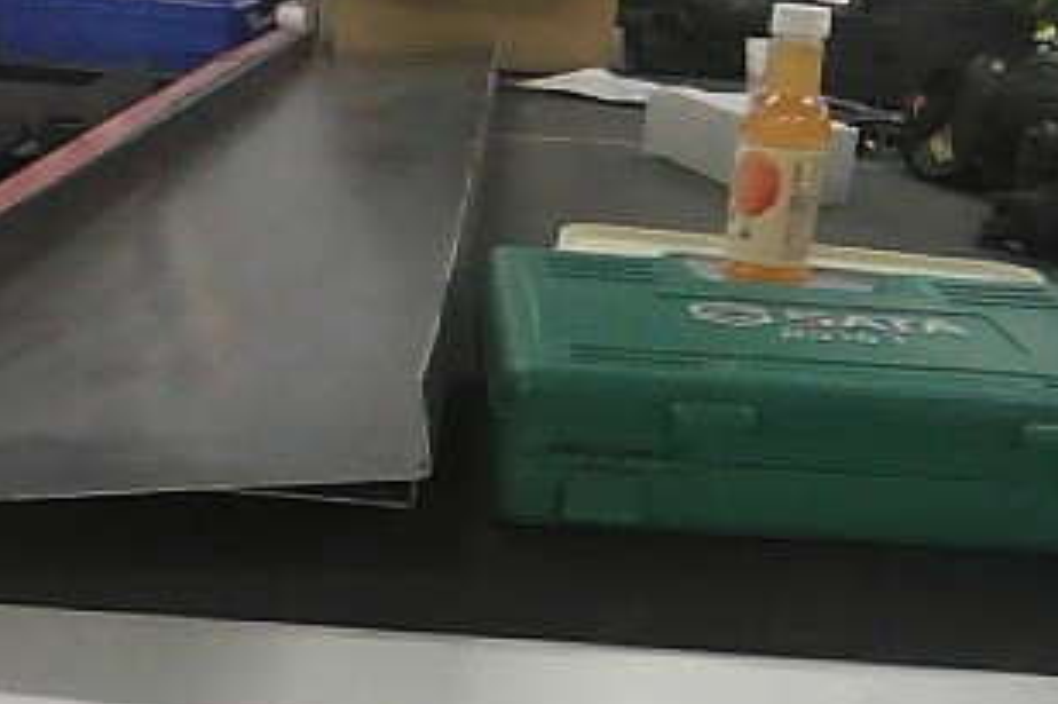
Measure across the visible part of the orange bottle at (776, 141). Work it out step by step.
True span ~ 6.0 cm
Opposite edges: (739, 136), (824, 149)
Apparent span = sqrt((824 - 739)**2 + (149 - 136)**2) = 86 px
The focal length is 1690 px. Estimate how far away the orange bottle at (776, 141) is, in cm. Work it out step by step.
Depth = focal length * true span / apparent span = 1690 * 6.0 / 86 = 117.9 cm
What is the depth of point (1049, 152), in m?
1.576
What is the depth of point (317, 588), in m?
0.736
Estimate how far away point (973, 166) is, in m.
1.857
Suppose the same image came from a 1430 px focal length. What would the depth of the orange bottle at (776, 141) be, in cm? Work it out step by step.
Depth = focal length * true span / apparent span = 1430 * 6.0 / 86 = 99.8 cm
